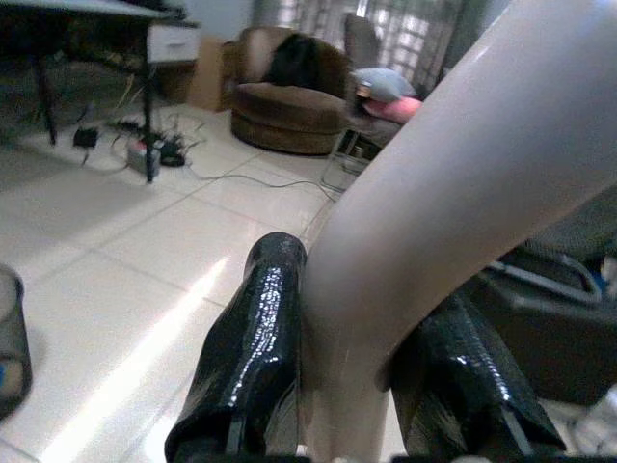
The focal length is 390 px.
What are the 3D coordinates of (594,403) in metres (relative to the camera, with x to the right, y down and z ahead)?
(0.737, 0.447, 1.013)

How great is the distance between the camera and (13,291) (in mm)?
710

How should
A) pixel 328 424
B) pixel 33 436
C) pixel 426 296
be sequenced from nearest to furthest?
pixel 426 296 < pixel 328 424 < pixel 33 436

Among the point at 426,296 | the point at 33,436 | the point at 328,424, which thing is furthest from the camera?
the point at 33,436

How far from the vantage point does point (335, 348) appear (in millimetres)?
70

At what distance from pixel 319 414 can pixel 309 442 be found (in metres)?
0.014

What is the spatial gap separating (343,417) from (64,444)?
2.885ft

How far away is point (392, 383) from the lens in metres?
0.076

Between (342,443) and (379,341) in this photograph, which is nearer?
(379,341)

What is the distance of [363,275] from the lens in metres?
0.061

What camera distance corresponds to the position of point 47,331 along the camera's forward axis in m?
0.921

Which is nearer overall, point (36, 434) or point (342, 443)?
point (342, 443)

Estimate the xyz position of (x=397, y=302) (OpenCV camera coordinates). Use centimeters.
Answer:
(1.4, 1.1, 6.1)

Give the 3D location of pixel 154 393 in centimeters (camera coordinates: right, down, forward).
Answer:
(-33.5, 35.4, 85.0)

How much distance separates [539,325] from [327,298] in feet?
3.319

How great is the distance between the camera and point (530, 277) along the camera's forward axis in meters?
0.953

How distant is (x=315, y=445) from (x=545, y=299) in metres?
0.992

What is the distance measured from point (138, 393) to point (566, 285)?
1027 millimetres

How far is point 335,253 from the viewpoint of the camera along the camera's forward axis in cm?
6.4

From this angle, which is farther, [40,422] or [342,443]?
[40,422]

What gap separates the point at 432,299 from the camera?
0.061m

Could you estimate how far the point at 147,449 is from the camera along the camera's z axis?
2.476 feet

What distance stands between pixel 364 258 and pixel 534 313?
0.989 meters
